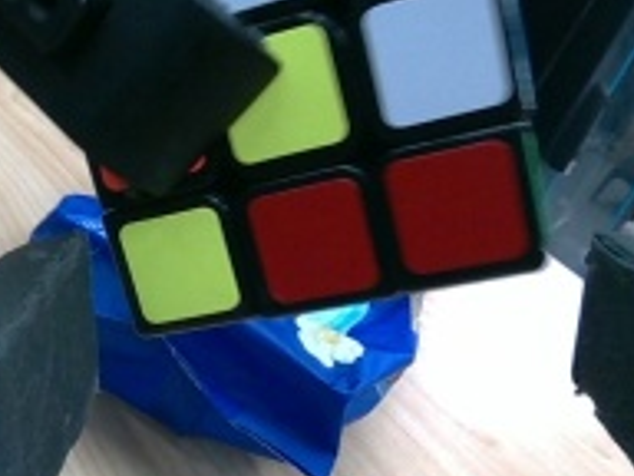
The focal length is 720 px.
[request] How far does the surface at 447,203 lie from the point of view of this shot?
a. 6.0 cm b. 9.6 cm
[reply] b
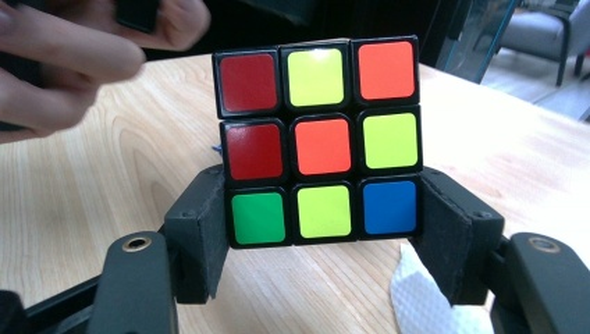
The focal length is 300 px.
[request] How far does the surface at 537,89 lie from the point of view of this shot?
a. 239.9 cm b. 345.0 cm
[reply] a
